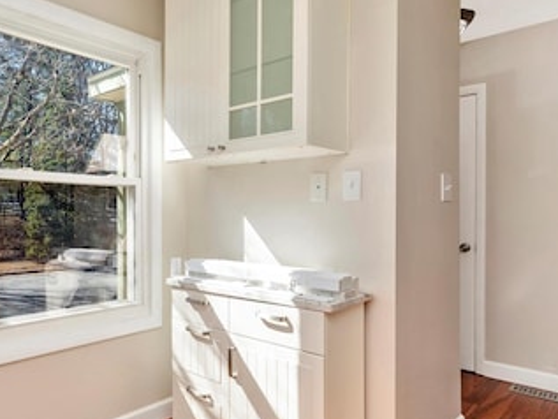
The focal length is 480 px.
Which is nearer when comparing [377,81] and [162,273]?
[377,81]

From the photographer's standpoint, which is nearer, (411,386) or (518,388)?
(411,386)

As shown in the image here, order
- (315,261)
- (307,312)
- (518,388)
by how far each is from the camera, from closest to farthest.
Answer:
(307,312) → (315,261) → (518,388)

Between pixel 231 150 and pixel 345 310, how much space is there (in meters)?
0.83

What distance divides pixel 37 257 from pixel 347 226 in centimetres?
145

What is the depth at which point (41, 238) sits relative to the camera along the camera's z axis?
213 cm

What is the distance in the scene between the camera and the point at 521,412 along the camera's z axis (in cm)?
307

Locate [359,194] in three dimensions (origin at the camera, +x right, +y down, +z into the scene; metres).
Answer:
(0.32, -0.06, 2.12)

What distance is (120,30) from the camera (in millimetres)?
2432

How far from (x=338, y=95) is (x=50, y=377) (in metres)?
1.82

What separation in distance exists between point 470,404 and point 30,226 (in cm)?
277

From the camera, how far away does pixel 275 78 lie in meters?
2.00

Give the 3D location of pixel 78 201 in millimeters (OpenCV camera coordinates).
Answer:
(-1044, -39, 2312)

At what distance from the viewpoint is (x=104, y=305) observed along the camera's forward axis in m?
2.44

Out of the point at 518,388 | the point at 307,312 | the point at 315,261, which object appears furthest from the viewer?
the point at 518,388

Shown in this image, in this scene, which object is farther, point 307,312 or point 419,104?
point 419,104

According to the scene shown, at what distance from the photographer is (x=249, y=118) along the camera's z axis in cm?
208

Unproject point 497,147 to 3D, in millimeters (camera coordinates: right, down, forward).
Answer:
(1447, -422, 3651)

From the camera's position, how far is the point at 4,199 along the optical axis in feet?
6.49

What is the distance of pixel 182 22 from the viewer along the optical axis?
7.77ft

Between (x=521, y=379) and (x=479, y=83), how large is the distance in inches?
80.3

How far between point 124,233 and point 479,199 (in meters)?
2.50

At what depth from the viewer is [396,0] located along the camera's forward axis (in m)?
2.06
